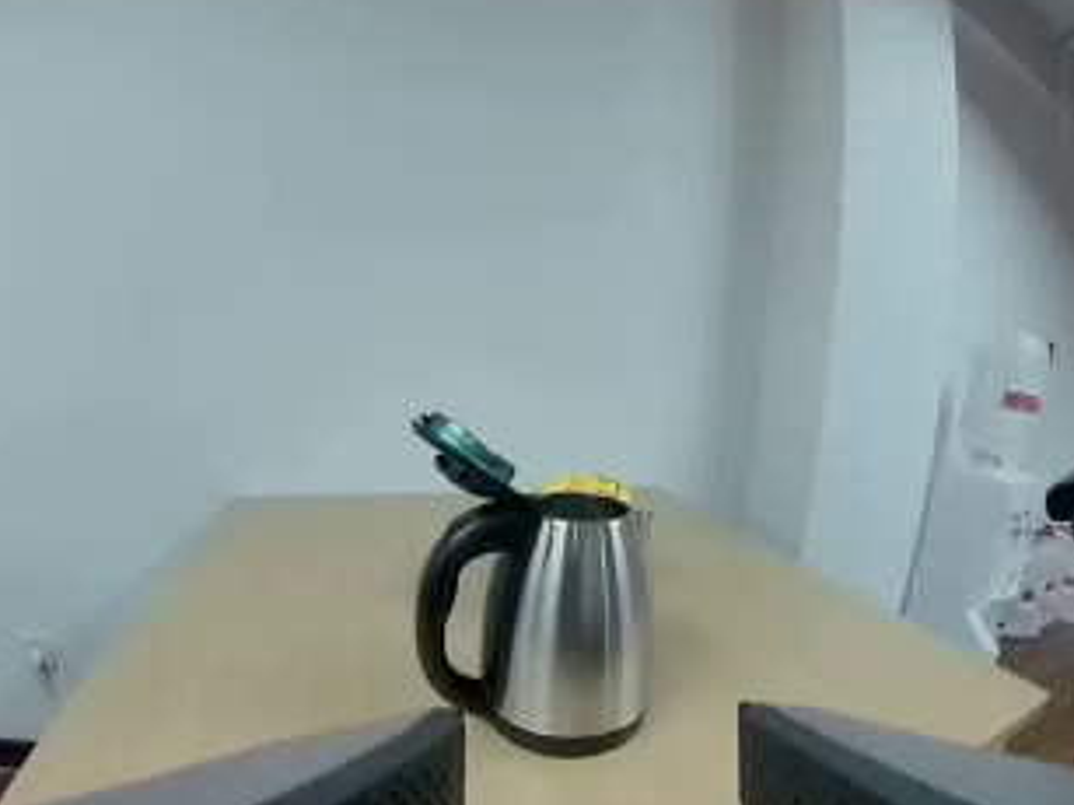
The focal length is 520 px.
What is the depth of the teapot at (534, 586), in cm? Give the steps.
True size ≈ 18.7 cm
Edge pixels: (418, 586), (648, 586)
Apparent size = 648 - 418 = 230 px
Depth = focal length · true size / apparent size = 520 · 18.7 / 230 = 42.3 cm
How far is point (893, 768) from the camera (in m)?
0.07
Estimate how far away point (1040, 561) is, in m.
2.09
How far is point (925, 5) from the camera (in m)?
1.24
